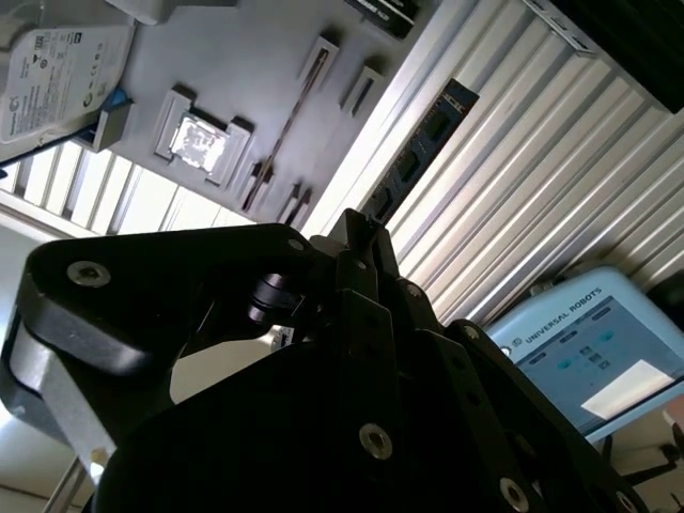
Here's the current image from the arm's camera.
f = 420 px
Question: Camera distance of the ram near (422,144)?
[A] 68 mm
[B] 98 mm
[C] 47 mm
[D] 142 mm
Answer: D

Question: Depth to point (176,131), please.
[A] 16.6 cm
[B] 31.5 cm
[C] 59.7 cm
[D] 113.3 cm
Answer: B

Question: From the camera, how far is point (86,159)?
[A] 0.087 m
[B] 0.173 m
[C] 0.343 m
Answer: C

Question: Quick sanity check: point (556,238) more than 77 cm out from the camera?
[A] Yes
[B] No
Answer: B

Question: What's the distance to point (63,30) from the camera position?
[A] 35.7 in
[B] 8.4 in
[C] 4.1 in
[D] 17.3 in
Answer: B

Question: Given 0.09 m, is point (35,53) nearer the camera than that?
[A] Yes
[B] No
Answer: B

